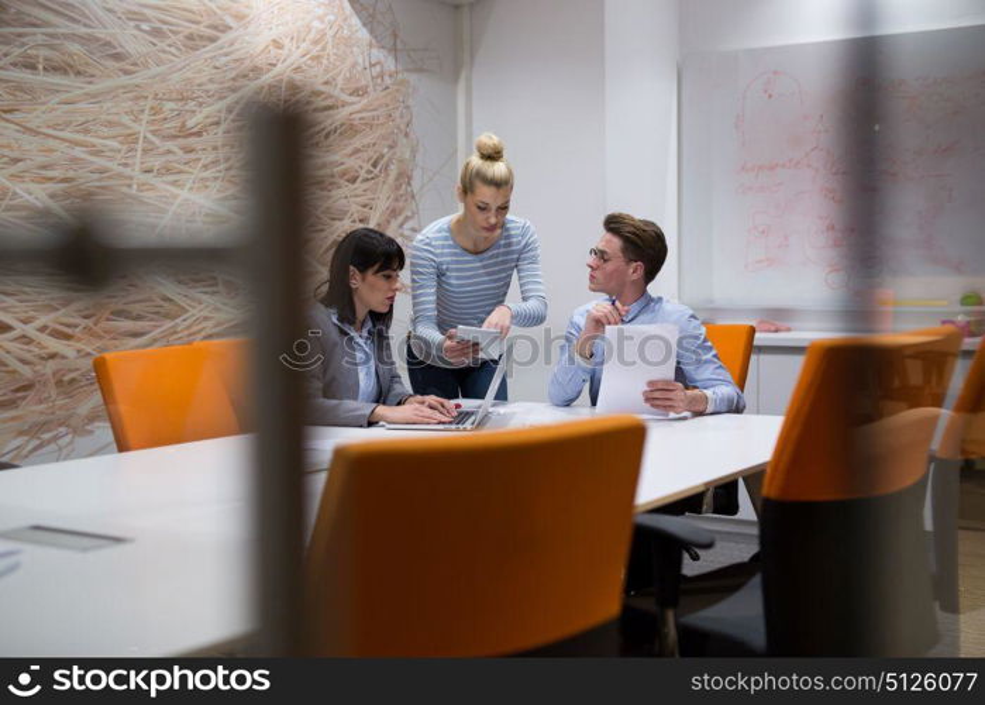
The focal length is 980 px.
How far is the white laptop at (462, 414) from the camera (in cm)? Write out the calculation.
Edge pixels: (386, 429), (509, 355)
True size ≈ 27.7 cm
Apparent size = √((509 − 386)² + (429 − 355)²) = 144 px
Depth = focal length × true size / apparent size = 980 × 27.7 / 144 = 188.5 cm
